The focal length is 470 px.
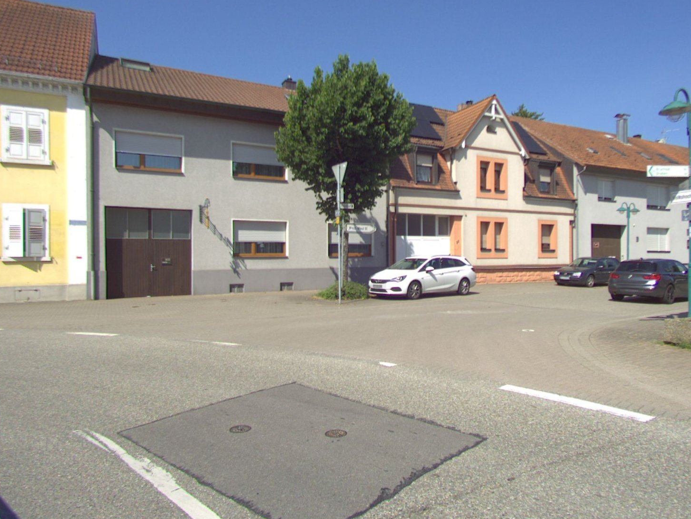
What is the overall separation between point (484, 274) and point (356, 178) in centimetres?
1066

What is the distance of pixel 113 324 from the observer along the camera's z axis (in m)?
10.8

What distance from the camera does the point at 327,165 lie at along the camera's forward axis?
16.2 metres

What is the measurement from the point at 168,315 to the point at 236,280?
242 inches

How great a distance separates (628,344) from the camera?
7079 mm

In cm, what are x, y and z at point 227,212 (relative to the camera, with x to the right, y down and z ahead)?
(-453, -175, 1840)

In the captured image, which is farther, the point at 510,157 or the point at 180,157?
the point at 510,157

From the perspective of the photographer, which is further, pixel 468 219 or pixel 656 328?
pixel 468 219

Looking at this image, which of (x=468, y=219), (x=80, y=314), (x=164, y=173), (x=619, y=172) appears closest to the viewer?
(x=80, y=314)

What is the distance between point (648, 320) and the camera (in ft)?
32.9

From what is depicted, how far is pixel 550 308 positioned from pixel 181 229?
13.2 metres

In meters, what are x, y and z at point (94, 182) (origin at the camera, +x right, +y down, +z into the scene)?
(-8.60, -2.56, 16.46)

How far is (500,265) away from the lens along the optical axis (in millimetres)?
24471

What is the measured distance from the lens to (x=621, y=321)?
9.97m

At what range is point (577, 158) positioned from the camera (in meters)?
26.8

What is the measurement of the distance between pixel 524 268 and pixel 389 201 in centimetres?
914

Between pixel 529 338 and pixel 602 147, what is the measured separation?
93.2 feet

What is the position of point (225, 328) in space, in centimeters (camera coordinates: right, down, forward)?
(-250, 140, 991)

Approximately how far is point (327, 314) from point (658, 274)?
33.6 feet

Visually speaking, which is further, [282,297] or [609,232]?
[609,232]

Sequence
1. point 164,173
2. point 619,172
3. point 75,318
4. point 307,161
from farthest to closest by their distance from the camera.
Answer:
point 619,172 > point 164,173 > point 307,161 > point 75,318

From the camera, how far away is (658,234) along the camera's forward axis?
30871mm

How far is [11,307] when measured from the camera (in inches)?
567
